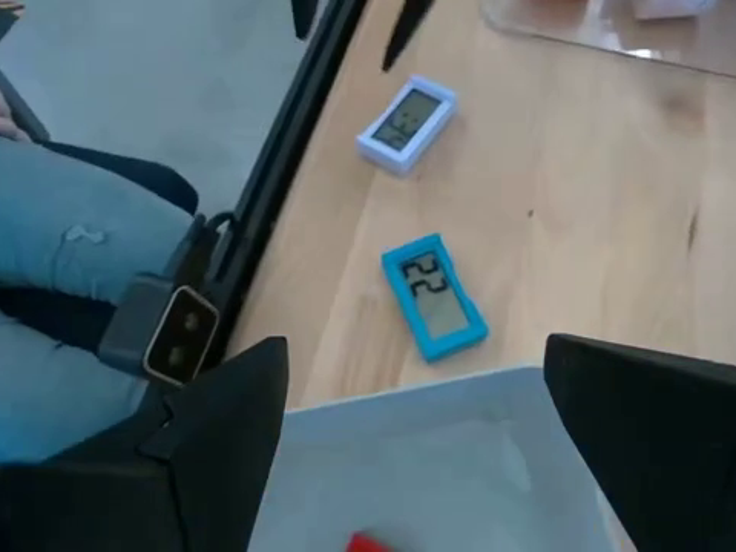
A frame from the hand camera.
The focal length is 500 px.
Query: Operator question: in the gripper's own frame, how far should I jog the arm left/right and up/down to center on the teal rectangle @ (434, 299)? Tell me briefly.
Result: The gripper should go 1.9 cm right and 4.9 cm down.
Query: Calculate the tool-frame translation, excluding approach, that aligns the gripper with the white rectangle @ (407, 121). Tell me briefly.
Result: Move 0.8 cm right and 3.6 cm up.
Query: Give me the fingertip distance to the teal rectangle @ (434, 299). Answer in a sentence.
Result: Distance from the claw tips to the teal rectangle @ (434, 299) is estimated at 15.4 cm.
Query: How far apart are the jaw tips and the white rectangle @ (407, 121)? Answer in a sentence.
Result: The distance separating the white rectangle @ (407, 121) from the fingertips is 22.9 cm.
